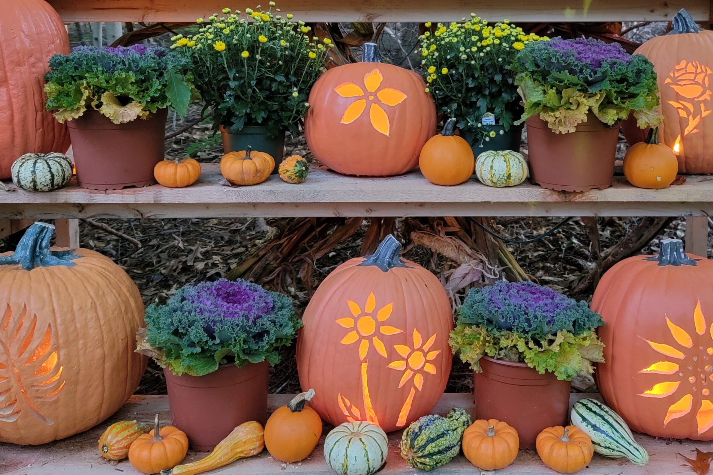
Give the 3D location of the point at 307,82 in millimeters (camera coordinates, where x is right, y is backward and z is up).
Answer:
(-185, -2524, 590)

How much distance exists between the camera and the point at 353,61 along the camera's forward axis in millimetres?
3377

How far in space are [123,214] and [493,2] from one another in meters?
1.64

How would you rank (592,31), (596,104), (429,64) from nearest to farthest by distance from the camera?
(596,104)
(429,64)
(592,31)

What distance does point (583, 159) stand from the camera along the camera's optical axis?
2.22 metres

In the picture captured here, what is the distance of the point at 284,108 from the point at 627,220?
2.84m

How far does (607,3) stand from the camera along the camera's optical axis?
2609 mm

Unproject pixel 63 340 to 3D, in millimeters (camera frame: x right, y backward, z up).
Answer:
(-958, -2181, -338)

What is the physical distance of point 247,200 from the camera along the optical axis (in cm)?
230

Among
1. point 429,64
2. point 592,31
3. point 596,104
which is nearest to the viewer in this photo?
point 596,104

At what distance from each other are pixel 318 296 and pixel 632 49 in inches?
80.2

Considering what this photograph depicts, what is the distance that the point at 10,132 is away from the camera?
234 centimetres

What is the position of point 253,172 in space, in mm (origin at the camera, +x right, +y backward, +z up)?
(-360, -2319, 226)

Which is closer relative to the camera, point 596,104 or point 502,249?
point 596,104

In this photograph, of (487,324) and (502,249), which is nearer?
(487,324)

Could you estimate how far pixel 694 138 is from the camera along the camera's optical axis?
2.37m

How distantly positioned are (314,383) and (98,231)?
2.66m

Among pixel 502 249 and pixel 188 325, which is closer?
pixel 188 325

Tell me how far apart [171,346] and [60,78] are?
0.95 metres

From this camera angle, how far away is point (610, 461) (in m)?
2.19

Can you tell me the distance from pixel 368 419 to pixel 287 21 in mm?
1480

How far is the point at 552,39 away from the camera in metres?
2.30

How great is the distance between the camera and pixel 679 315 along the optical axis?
2163 mm
